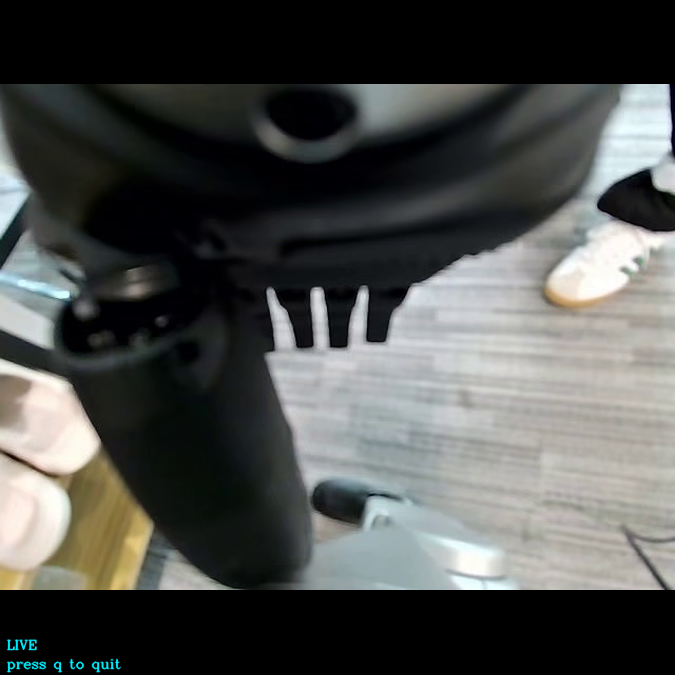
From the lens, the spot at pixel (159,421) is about 5.9 cm away.
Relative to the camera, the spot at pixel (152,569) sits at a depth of 53.5 cm.
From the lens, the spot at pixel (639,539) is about 45.2 cm away.
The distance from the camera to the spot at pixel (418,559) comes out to 17.8 cm.
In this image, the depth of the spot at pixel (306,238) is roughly 5.4 cm.
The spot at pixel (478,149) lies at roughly 4.5 cm from the camera.
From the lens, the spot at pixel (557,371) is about 56.3 cm away.
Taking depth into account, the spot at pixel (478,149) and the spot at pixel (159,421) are 6.9 cm apart.
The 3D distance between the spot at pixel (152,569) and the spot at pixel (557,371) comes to 77.6 cm.
